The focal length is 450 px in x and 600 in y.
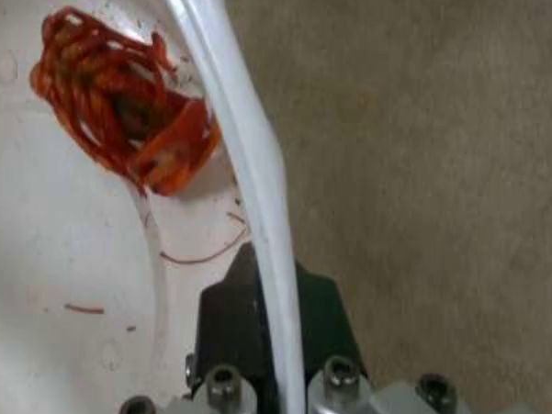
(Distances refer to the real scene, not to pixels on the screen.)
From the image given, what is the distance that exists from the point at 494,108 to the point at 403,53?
0.452 feet

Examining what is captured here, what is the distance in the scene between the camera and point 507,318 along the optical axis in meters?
0.71

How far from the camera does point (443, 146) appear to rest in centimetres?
69.1

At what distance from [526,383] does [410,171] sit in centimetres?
30.5

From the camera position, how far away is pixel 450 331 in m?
0.73

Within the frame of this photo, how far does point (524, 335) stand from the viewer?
71.1 cm

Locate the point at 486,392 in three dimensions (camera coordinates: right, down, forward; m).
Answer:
(0.329, 0.220, 0.735)

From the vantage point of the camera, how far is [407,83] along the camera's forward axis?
0.69m

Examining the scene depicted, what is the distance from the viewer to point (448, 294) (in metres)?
0.72

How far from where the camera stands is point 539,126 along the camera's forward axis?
666mm

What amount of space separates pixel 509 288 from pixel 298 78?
395 mm

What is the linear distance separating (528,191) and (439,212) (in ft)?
0.39

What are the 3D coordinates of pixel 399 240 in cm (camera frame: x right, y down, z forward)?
(19.0, 4.0, 72.0)

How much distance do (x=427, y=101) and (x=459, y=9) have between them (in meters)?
0.10

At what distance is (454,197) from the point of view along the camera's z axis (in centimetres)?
69.7

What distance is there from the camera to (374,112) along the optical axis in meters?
0.71

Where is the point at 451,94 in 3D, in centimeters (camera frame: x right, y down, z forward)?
(25.0, -12.1, 68.2)

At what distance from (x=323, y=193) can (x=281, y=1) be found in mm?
236
